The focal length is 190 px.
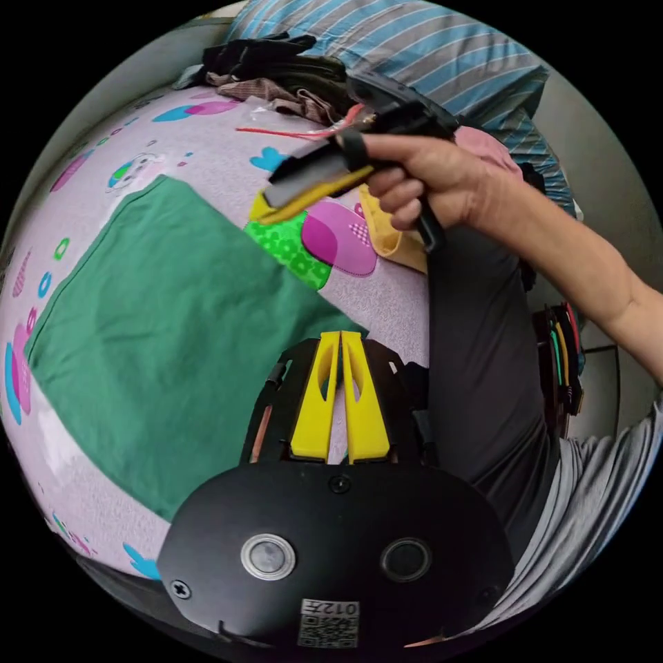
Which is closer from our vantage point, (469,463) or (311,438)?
(311,438)

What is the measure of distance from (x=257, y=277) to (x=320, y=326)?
0.295 feet

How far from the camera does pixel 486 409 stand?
20.1 centimetres

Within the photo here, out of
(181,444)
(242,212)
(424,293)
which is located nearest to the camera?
(181,444)

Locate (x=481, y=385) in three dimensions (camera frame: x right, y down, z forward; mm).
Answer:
(195, 65, 212)

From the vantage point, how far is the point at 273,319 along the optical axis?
0.20 meters

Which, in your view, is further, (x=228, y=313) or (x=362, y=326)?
(x=362, y=326)

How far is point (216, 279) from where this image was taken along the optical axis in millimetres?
180

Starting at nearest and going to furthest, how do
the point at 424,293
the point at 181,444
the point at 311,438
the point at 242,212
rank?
the point at 311,438 < the point at 181,444 < the point at 242,212 < the point at 424,293

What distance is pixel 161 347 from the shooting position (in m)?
0.15

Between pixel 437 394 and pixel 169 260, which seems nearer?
pixel 169 260

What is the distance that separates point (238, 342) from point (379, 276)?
231mm

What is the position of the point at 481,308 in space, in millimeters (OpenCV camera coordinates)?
(207, -41, 228)

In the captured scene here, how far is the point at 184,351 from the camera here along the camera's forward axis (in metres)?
0.16

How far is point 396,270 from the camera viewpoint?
0.32 metres

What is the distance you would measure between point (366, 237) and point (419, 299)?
0.15 meters

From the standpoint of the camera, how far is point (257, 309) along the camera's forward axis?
7.68 inches

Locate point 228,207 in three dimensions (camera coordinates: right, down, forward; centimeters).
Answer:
(-15.2, -18.4, 21.4)

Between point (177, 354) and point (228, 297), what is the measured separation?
0.08 m

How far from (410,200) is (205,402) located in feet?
0.84

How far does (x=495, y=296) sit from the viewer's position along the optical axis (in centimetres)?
21.9

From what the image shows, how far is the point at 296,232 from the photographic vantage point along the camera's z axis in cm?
25.1

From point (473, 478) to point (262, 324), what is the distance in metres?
0.33
